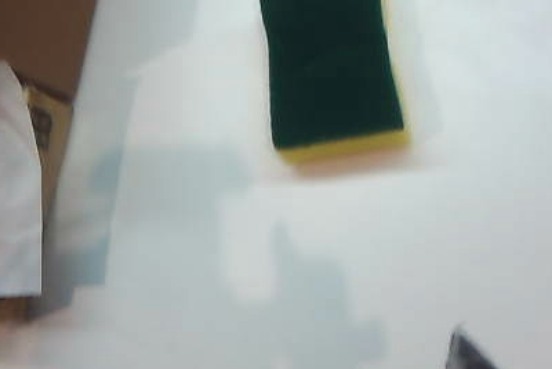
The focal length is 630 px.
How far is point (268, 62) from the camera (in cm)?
38.2
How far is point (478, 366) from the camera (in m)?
0.088
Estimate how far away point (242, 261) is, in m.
0.346
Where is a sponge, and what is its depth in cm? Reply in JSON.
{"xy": [333, 84], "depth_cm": 33.3}
